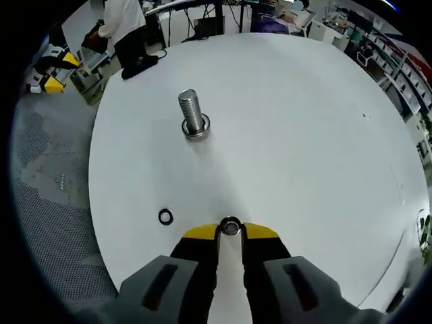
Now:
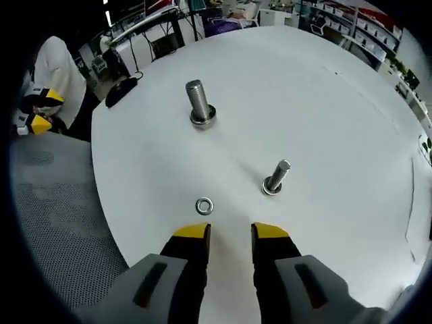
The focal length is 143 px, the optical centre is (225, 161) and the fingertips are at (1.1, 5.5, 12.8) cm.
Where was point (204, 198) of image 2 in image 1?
[167, 209]
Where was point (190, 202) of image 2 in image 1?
[157, 210]
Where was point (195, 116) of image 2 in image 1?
[187, 126]
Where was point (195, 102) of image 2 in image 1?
[188, 113]
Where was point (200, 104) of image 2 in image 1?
[192, 116]
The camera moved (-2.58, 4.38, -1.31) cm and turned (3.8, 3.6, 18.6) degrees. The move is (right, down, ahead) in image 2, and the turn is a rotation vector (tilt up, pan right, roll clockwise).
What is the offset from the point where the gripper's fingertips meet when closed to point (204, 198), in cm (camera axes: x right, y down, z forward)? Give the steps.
Same point in image 1: (167, 209)
Lens distortion: too large to triangulate
Estimated depth ≈ 14.8 cm
Right of the camera = (x − centre x) × depth ÷ focal length = (204 − 225) × 14.8 ÷ 143 = -2.2 cm
Down from the camera = (y − centre y) × depth ÷ focal length = (198 − 161) × 14.8 ÷ 143 = 3.8 cm
From the fingertips = (right, down, depth) − fingertips = (-2.2, 3.8, 14.8) − (1.1, 5.5, 12.8) = (-3.3, -1.7, 2.0) cm
If I closed now, would that point be between the fingertips? no
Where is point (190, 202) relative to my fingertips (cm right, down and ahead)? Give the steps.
Same point in image 1: (157, 210)
Lens distortion: too large to triangulate
Estimated depth ≈ 14.8 cm
Right of the camera ≈ -3.8 cm
Down from the camera ≈ 4.4 cm
From the fingertips = (right, down, depth) − fingertips = (-3.8, 4.4, 14.8) − (1.1, 5.5, 12.8) = (-4.9, -1.1, 2.0) cm
If I closed now, would that point be between the fingertips? no
